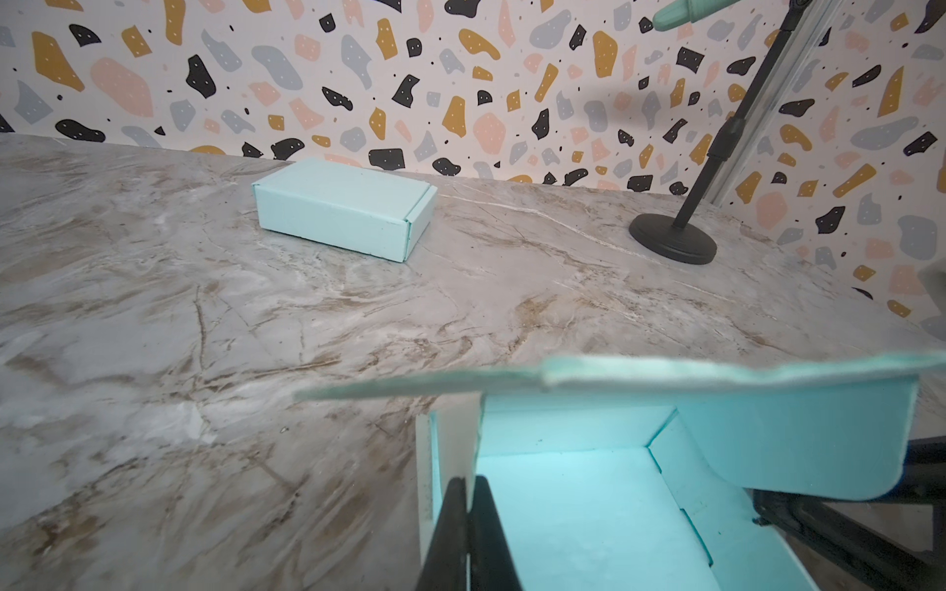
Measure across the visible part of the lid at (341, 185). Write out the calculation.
True size: about 14.6 cm
Edges: (278, 171), (416, 202)
Size in pixels = sqrt((416 - 278)^2 + (202 - 171)^2) = 141 px
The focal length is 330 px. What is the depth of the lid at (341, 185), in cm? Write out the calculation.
Depth = focal length * true size / size in pixels = 330 * 14.6 / 141 = 34.2 cm
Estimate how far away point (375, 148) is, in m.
0.537
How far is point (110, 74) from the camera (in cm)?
41.8
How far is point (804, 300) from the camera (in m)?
0.410
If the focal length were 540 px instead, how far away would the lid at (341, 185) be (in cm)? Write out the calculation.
Depth = focal length * true size / size in pixels = 540 * 14.6 / 141 = 55.9 cm
